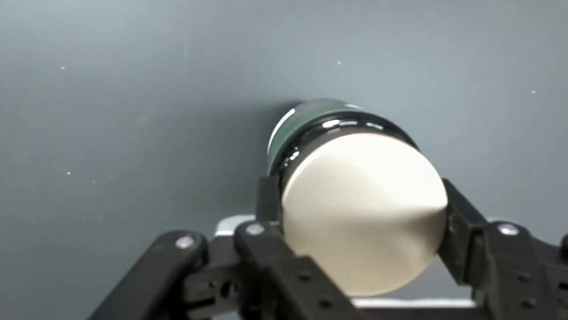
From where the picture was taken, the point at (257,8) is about 0.264 m away.
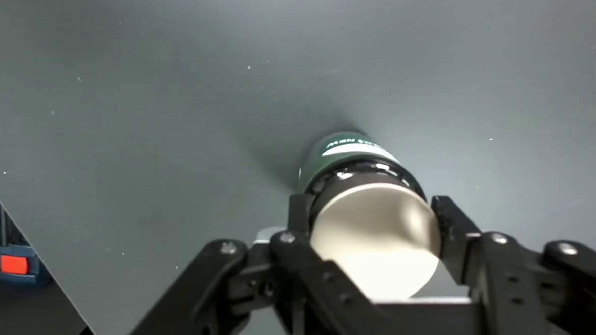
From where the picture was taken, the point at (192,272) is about 0.104 m away.
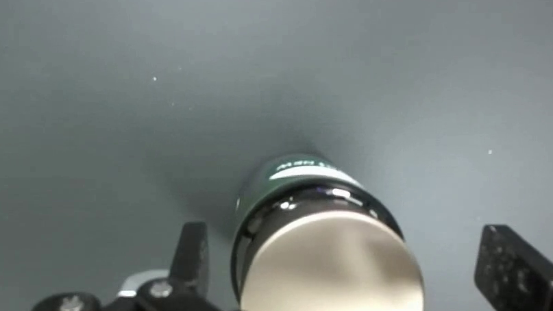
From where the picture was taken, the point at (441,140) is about 0.261 m away.
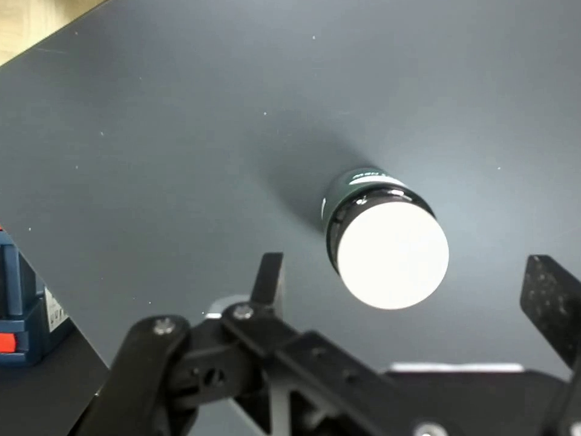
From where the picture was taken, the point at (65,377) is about 0.871 m away.
